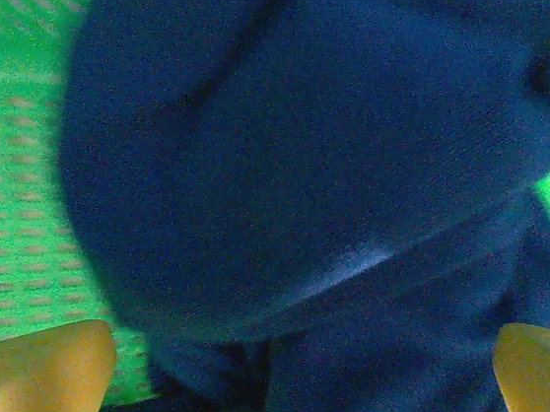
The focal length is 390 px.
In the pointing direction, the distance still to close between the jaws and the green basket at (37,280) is 4.7 cm.
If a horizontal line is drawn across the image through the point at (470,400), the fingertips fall above it.
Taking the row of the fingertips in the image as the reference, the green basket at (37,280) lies above it.
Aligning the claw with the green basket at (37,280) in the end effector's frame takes 10.2 cm to the left and 2.1 cm down.
